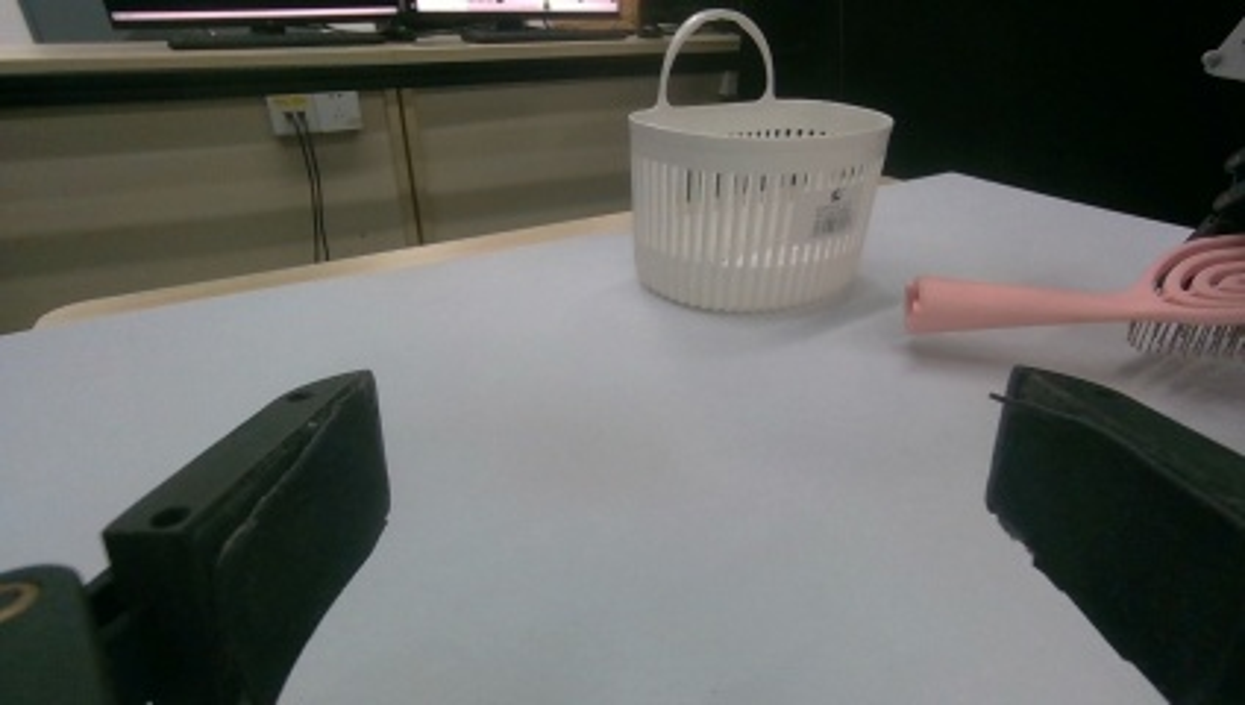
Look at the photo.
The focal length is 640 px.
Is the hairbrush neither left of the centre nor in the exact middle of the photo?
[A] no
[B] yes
B
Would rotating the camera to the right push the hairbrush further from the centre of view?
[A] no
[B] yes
A
